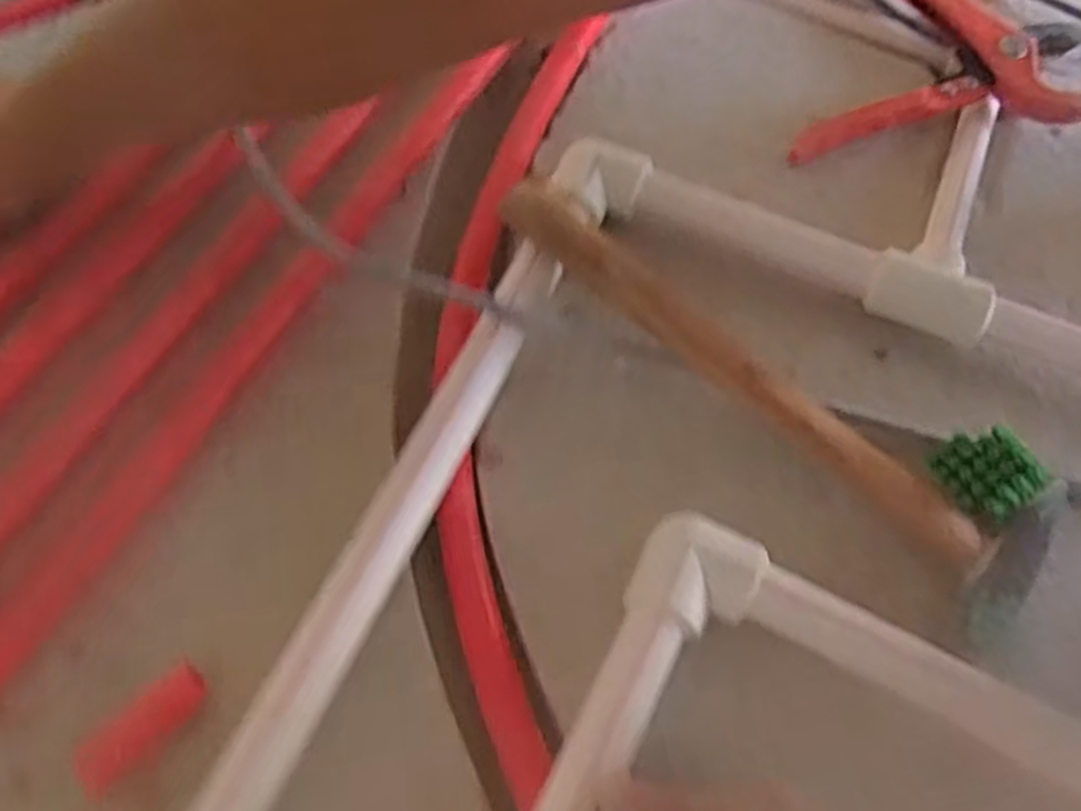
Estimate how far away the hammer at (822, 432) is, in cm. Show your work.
Edge pixels: (531, 176), (1022, 607)
True size across the line of sight ≈ 32.5 cm
Apparent size = sqrt((1022 - 531)^2 + (607 - 176)^2) = 653 px
Focal length ≈ 940 px
Depth = focal length * true size / apparent size = 940 * 32.5 / 653 = 46.8 cm
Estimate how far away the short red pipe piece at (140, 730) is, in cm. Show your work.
Edge pixels: (80, 785), (203, 675)
True size across the line of sight ≈ 6.8 cm
Apparent size = sqrt((203 - 80)^2 + (785 - 675)^2) = 165 px
Depth = focal length * true size / apparent size = 940 * 6.8 / 165 = 38.7 cm
